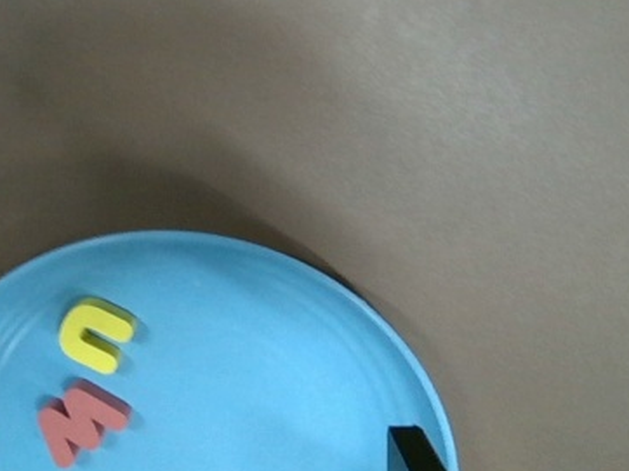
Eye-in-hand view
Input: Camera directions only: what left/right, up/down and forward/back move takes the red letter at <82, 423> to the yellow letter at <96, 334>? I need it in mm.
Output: 6 millimetres to the right, then 34 millimetres up, then 3 millimetres back
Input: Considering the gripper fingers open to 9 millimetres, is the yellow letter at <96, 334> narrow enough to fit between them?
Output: nope
